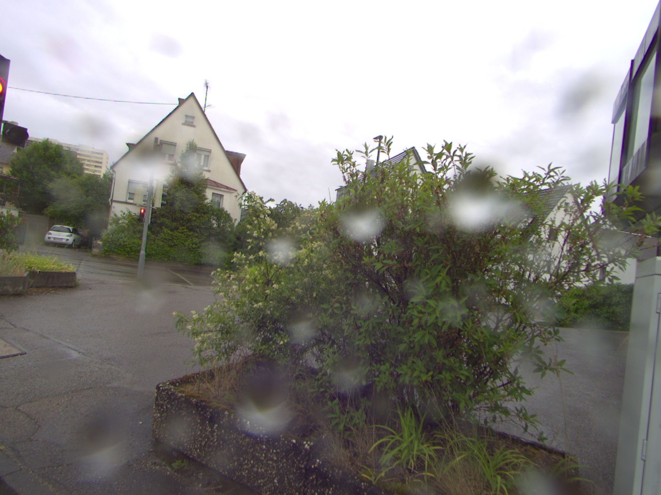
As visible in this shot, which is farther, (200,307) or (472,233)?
(200,307)

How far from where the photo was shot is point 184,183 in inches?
978

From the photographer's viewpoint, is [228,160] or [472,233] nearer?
[472,233]

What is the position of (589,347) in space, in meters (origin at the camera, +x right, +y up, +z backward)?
(5.01, -1.87, -8.01)

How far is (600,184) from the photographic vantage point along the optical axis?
2243 millimetres

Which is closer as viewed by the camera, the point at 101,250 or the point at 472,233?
the point at 472,233

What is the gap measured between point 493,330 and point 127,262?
23.3 meters

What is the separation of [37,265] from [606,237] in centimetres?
941

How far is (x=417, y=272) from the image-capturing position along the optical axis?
2156mm

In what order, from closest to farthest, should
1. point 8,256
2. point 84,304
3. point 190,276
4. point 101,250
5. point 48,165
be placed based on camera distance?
point 84,304, point 8,256, point 190,276, point 101,250, point 48,165

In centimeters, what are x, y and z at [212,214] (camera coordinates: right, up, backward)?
(-738, 201, -2541)

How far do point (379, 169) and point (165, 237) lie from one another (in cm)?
2352

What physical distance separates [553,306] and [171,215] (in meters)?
24.6

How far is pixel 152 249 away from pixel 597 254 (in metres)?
24.4

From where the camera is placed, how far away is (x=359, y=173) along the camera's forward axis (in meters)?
2.50

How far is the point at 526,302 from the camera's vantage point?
7.64 ft

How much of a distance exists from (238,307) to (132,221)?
17488 mm

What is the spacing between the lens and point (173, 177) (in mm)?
24976

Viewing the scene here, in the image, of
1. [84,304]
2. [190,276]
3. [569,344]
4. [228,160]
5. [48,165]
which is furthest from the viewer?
[48,165]

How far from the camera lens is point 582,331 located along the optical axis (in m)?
2.25

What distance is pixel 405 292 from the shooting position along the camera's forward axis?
2657 mm

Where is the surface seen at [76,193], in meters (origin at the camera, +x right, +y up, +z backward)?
(-18.27, 3.76, -28.79)

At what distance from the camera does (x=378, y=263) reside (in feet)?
7.06
